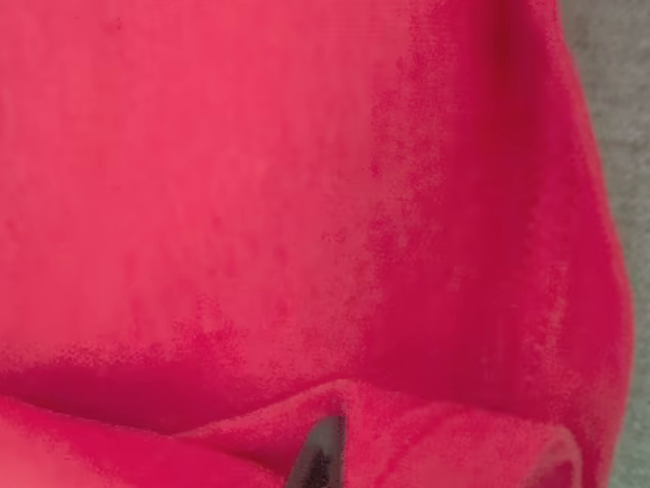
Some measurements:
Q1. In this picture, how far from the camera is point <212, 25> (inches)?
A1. The depth is 4.2 inches.

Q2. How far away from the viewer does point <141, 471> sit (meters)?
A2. The depth is 0.117 meters.

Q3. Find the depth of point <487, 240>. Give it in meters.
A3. I'd say 0.099 meters.

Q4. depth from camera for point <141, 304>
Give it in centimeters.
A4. 12.2 centimeters or so.

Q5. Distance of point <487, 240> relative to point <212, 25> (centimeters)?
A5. I get 4.7 centimeters.

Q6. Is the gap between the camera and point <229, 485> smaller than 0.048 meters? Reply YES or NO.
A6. NO

